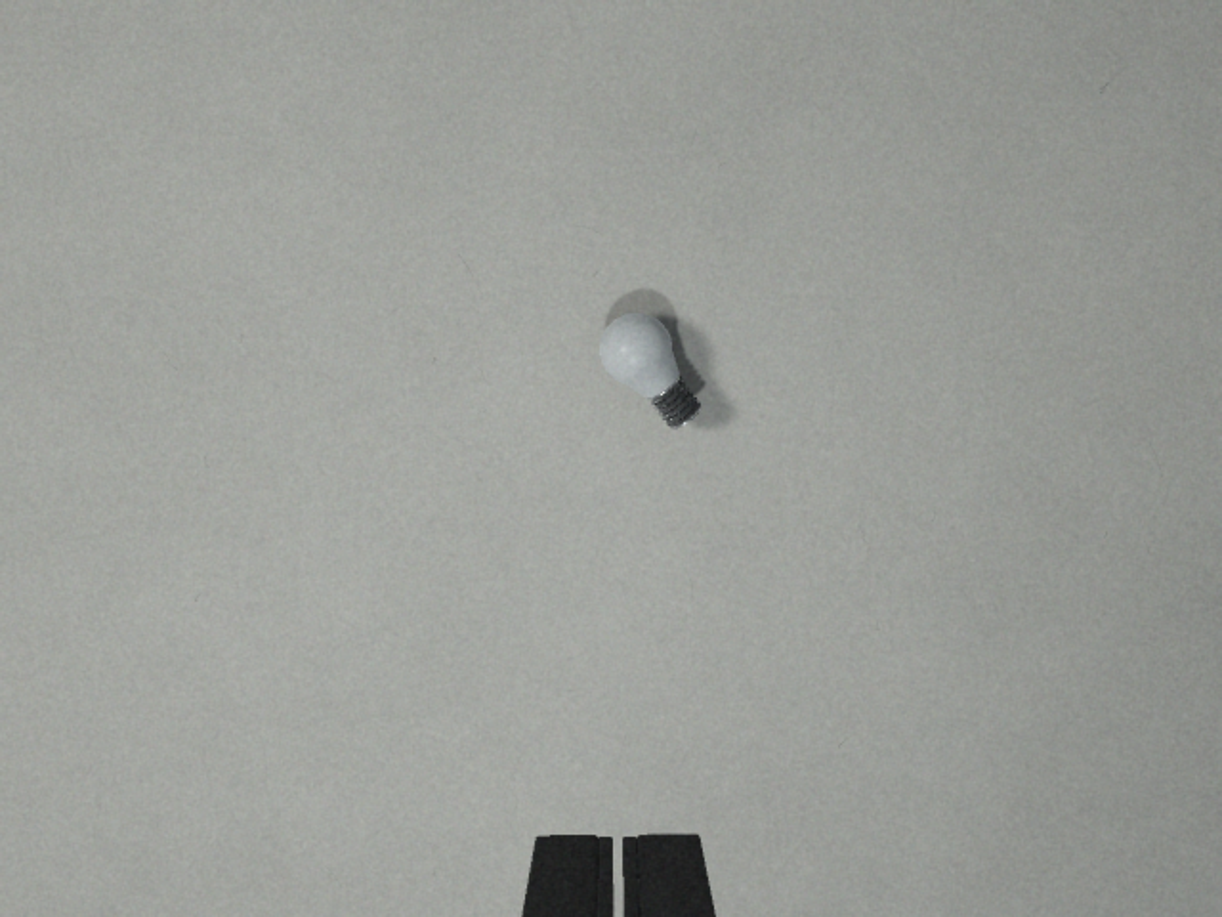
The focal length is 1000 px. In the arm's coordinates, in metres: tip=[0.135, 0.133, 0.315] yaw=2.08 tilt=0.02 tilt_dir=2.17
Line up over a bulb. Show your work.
Bulb: pixel (648, 365)
Spot straight below the gripper: (596, 379)
Error right in the picture: about 0.017 m
Error up in the picture: about 0.010 m
Picture right, in the arm's axes = (cos(yaw), sin(yaw)) = (cos(2.08), sin(2.08)) = (-0.487, 0.873)
Picture up, in the arm's axes = (-sin(yaw), cos(yaw)) = (-0.873, -0.487)
Move = error right * picture right + error up * picture up = 0.017 * (-0.487, 0.873) + 0.010 * (-0.873, -0.487) = (-0.017, 0.010) m
Goal = tip + move = (0.135, 0.133) + (-0.017, 0.010) = (0.118, 0.143) m
Length of the move = sqrt((-0.017)^2 + 0.010^2) = 0.01972 m
Already lined up (within 0.02 m)? 0.01972 < 0.02, so yes
